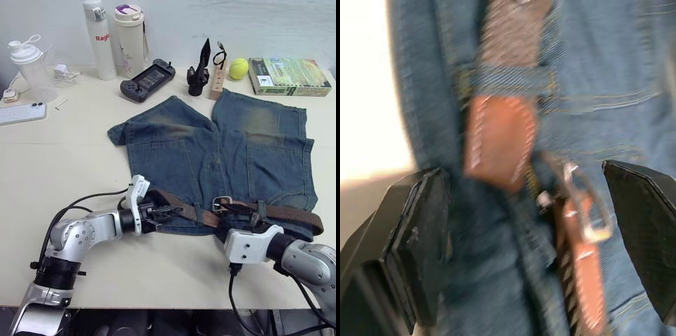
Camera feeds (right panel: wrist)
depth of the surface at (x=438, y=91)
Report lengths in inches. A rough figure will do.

around 4in

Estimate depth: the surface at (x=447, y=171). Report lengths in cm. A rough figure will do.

around 10cm

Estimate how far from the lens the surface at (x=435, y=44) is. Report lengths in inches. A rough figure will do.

around 4in

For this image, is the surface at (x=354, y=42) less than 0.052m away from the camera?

nope

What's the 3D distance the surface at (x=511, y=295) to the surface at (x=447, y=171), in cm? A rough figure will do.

around 5cm

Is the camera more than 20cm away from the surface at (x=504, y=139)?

nope

